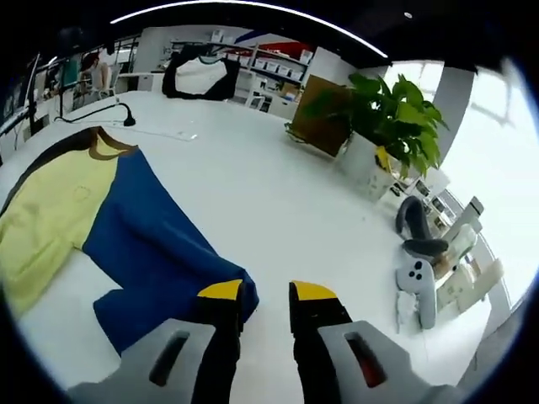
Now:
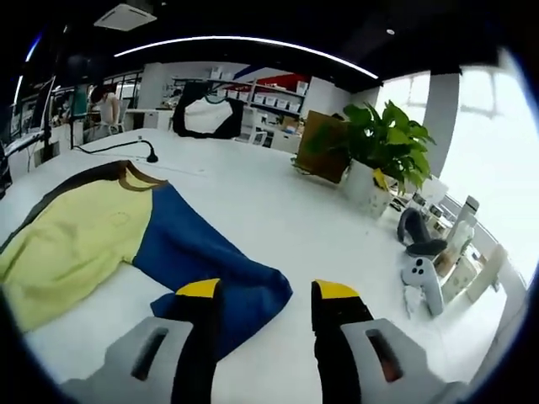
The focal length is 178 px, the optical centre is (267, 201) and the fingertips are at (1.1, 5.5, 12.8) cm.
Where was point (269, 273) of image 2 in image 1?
[233, 272]
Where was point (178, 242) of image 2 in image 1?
[133, 223]
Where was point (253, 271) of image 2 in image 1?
[216, 267]
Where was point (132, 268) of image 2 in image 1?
[83, 255]
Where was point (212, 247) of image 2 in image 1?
[172, 231]
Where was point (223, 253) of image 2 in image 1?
[184, 241]
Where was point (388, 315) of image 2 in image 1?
[371, 318]
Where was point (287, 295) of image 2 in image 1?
[254, 300]
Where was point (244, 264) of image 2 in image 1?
[206, 258]
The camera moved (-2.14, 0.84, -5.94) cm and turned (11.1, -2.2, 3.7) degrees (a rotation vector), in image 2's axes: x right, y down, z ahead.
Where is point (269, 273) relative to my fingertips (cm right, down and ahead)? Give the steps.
Same point in image 1: (233, 272)
Lens distortion: small
With the camera's turn undone = (233, 272) rotated by (-11.1, 2.2, -3.7) degrees = (243, 317)
Shift in y = 317 - 273 = 44 px
Pixels from centre = 317 - 201 = 116 px
Depth = (focal length * move down - pixels from centre * move ahead) / shift = (178 * 0.84 - 116 * (-5.94)) / 44 = (149.52 - (-689.04)) / 44 = 838.56 / 44 = 19.1 cm
Right of the camera ≈ 0.1 cm
Down from the camera ≈ 8.3 cm
Offset = (right, down, depth) - fingertips = (0.1, 8.3, 19.1) - (1.1, 5.5, 12.8) = (-1.0, 2.8, 6.3) cm
Between the fingers? no
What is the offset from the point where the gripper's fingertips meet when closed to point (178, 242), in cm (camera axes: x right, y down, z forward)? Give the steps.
Same point in image 1: (133, 223)
Lens distortion: too large to triangulate
Depth by eye ≈ 20.6 cm
Right of the camera ≈ -11.5 cm
Down from the camera ≈ 5.4 cm
Offset = (right, down, depth) - fingertips = (-11.5, 5.4, 20.6) - (1.1, 5.5, 12.8) = (-12.6, -0.1, 7.8) cm
Between the fingers? no
